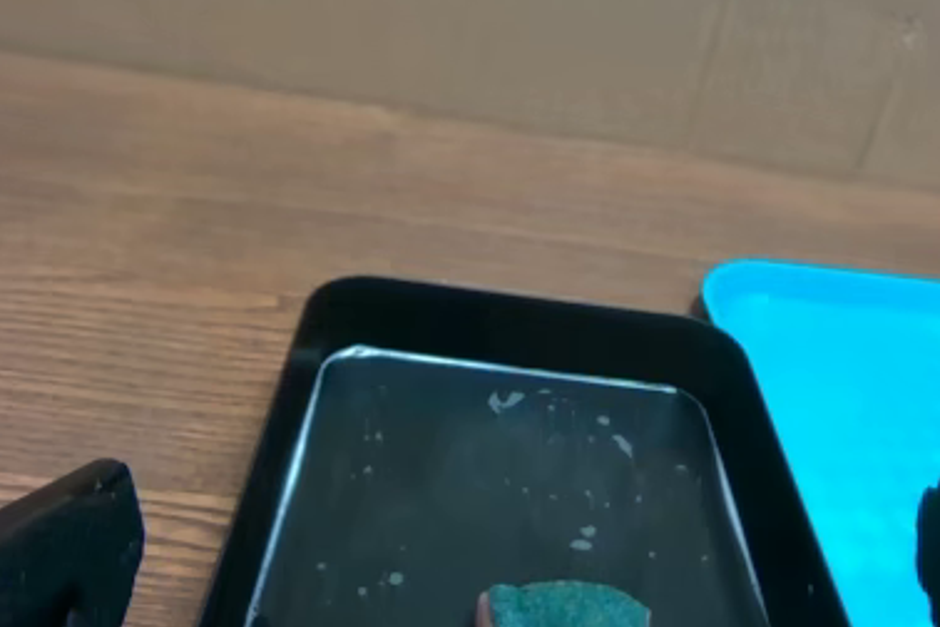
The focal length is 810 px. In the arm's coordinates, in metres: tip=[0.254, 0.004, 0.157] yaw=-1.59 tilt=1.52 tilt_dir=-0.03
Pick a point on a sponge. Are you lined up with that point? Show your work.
Sponge: at (565, 625)
Going straight down, the gripper lands: below the image
Offset right in the image: about 0.035 m
Offset up in the image: about 0.080 m
Image right, in the arm's axes = (cos(yaw), sin(yaw)) = (cos(-1.59), sin(-1.59)) = (-0.019, -1.000)
Image up, in the arm's axes = (-sin(yaw), cos(yaw)) = (1.000, -0.019)
Move = offset right * image right + offset up * image up = 0.035 * (-0.019, -1.000) + 0.080 * (1.000, -0.019) = (0.079, -0.037) m
New position = tip + move = (0.254, 0.004) + (0.079, -0.037) = (0.333, -0.033) m
Length of the move = sqrt(0.079^2 + (-0.037)^2) = 0.087 m
Lined up (within 0.02 m)? 0.087 >= 0.02, so no
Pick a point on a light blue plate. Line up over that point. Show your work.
Light blue plate: at (923, 376)
Going straight down, the gripper lands: below the image
Offset right in the image: about 0.238 m
Offset up in the image: about 0.263 m
Image right, in the arm's axes = (cos(yaw), sin(yaw)) = (cos(-1.59), sin(-1.59)) = (-0.019, -1.000)
Image up, in the arm's axes = (-sin(yaw), cos(yaw)) = (1.000, -0.019)
Move = offset right * image right + offset up * image up = 0.238 * (-0.019, -1.000) + 0.263 * (1.000, -0.019) = (0.258, -0.243) m
New position = tip + move = (0.254, 0.004) + (0.258, -0.243) = (0.512, -0.239) m
Length of the move = sqrt(0.258^2 + (-0.243)^2) = 0.354 m
Lined up already (within 0.02 m)? 0.354 >= 0.02, so no
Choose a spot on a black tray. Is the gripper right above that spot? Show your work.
Black tray: at (456, 476)
Going straight down, the gripper lands: below the image
Offset right in the image: about 0.000 m
Offset up in the image: about 0.156 m
Image right, in the arm's axes = (cos(yaw), sin(yaw)) = (cos(-1.59), sin(-1.59)) = (-0.019, -1.000)
Image up, in the arm's axes = (-sin(yaw), cos(yaw)) = (1.000, -0.019)
Move = offset right * image right + offset up * image up = 0.000 * (-0.019, -1.000) + 0.156 * (1.000, -0.019) = (0.156, -0.003) m
New position = tip + move = (0.254, 0.004) + (0.156, -0.003) = (0.410, 0.001) m
Length of the move = sqrt(0.156^2 + (-0.003)^2) = 0.156 m
Lined up (within 0.02 m)? 0.156 >= 0.02, so no
